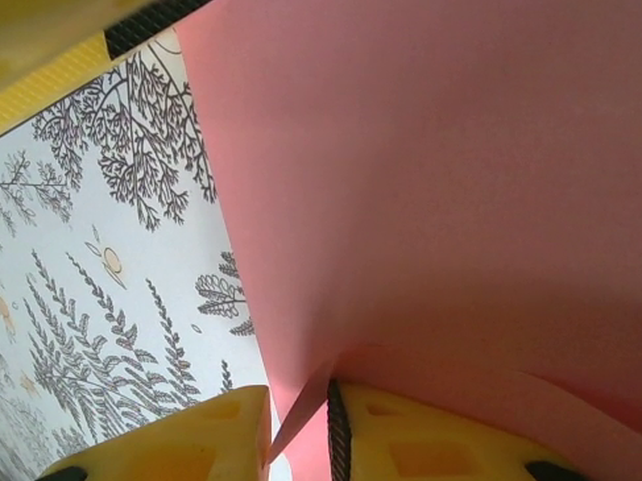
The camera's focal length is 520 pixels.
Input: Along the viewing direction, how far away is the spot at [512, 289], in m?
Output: 0.065
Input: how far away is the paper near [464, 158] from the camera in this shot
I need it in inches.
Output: 2.4
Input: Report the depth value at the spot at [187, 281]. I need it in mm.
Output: 114
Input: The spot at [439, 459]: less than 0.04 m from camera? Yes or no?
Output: No
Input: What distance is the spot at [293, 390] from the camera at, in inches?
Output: 4.1
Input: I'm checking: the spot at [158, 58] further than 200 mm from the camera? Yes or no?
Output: No
